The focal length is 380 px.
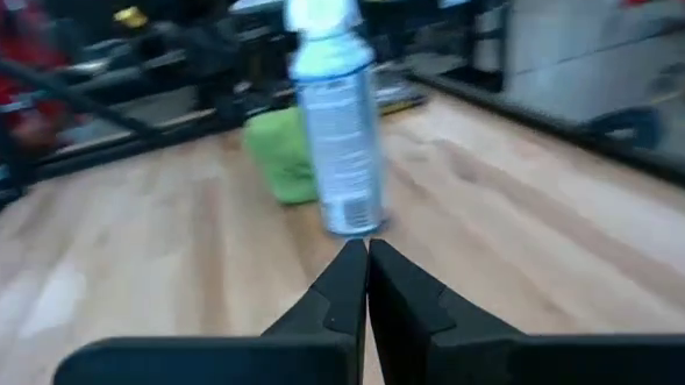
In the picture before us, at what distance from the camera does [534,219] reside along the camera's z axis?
344 mm

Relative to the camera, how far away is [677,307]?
0.802 ft

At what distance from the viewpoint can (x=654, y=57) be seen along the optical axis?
3.117m

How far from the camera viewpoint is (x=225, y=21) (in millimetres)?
472

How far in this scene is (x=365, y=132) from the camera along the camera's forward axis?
313 mm

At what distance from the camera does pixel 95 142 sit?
0.703 m

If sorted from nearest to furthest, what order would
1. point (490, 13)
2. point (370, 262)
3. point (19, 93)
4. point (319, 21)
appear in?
point (370, 262) < point (319, 21) < point (19, 93) < point (490, 13)

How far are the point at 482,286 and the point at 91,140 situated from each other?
744 mm

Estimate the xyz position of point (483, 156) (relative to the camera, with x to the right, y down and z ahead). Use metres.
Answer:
(0.168, -0.043, 0.459)

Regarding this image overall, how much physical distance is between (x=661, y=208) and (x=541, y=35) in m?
4.353

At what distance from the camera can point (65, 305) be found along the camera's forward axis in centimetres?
33.8

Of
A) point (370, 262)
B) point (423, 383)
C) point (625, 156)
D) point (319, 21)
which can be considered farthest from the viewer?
point (625, 156)

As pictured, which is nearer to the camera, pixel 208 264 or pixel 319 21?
pixel 319 21

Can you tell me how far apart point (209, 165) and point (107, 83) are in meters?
0.513

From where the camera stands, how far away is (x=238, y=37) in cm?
50.7

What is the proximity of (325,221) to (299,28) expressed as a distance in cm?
17.3

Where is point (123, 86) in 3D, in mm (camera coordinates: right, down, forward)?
(-518, -250, 880)

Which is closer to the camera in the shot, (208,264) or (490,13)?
(208,264)

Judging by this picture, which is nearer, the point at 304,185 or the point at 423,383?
the point at 423,383

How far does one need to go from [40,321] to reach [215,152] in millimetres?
345

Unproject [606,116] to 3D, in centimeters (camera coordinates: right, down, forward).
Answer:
(28.5, -8.2, 41.4)

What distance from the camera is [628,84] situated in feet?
9.022

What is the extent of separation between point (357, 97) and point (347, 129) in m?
0.027
